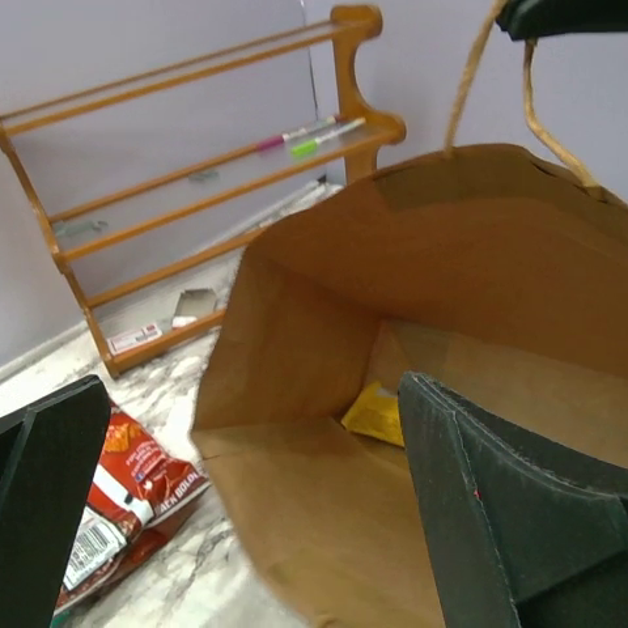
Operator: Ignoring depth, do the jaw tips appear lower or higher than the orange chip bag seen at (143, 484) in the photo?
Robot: In the photo, the jaw tips appear higher than the orange chip bag seen at (143, 484).
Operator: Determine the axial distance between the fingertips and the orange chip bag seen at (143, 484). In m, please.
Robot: Around 0.101 metres to go.
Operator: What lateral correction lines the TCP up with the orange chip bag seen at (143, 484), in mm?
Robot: 112 millimetres to the left, more or less.
